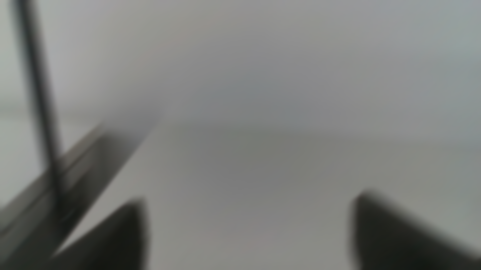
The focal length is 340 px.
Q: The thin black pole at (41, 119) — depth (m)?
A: 0.427
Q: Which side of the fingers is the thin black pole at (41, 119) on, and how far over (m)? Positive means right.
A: -0.251
